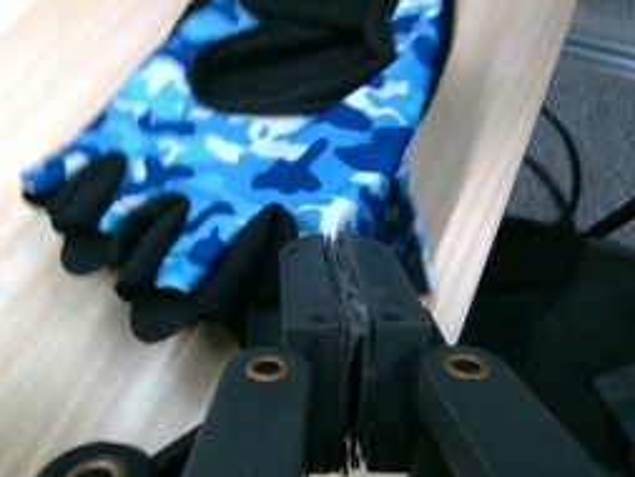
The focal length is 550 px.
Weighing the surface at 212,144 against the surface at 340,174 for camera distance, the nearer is the surface at 340,174.
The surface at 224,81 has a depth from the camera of 142 mm.
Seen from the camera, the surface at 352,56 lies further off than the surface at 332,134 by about 21 mm.
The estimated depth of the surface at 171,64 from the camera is 143 mm.
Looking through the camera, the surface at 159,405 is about 126 mm away.
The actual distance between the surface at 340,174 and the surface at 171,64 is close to 72 mm.
